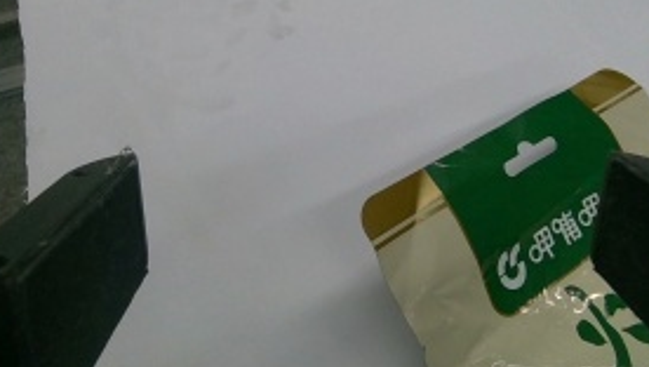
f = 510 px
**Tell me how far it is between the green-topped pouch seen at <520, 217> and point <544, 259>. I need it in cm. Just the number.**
1.7

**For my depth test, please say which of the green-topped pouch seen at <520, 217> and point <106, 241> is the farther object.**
green-topped pouch seen at <520, 217>

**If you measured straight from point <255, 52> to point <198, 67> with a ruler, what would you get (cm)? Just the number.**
2.7

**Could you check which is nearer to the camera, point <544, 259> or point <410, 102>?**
point <544, 259>

